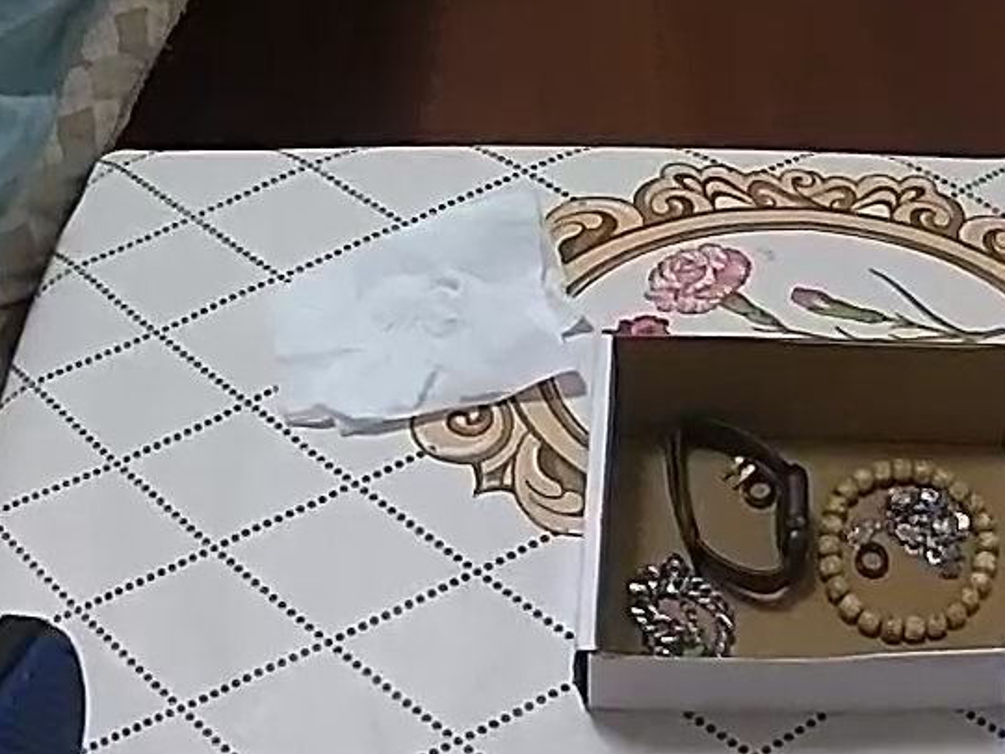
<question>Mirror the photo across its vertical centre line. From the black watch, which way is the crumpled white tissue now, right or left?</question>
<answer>right</answer>
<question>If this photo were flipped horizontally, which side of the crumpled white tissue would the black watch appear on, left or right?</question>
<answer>left</answer>
